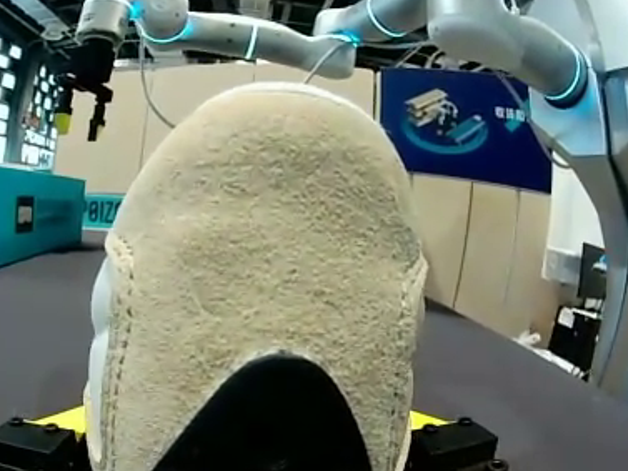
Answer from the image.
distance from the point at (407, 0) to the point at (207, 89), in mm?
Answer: 2041 mm
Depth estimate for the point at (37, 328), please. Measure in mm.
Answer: 196 mm
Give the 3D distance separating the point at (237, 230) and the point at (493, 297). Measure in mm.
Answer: 2789 mm
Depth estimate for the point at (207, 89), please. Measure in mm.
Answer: 2203 mm
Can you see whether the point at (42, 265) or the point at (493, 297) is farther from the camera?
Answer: The point at (493, 297)
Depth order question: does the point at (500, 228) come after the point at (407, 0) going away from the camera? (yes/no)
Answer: Yes
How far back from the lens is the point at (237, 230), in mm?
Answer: 54 mm
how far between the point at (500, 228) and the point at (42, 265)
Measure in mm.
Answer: 2667 mm
